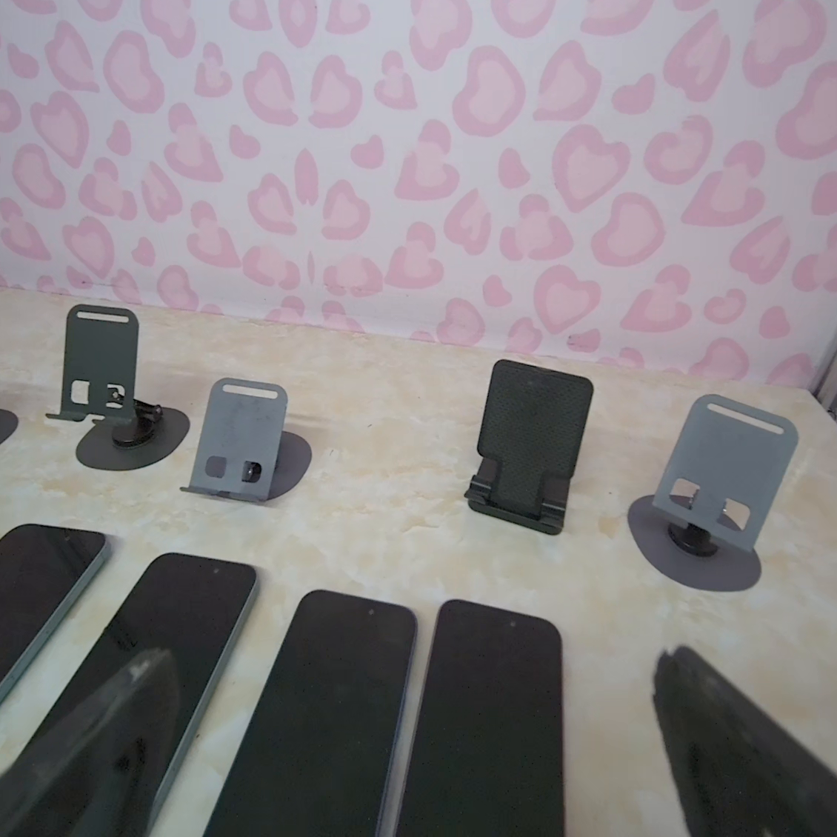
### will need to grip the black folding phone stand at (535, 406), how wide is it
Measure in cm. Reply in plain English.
The black folding phone stand at (535, 406) is approximately 6.7 centimeters in width.

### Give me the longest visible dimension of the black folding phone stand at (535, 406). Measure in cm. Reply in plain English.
In real life, the black folding phone stand at (535, 406) is about 10.6 centimeters long.

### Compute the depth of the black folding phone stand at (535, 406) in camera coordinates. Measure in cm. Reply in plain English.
The z-distance from the camera to the black folding phone stand at (535, 406) is 34.4 centimeters.

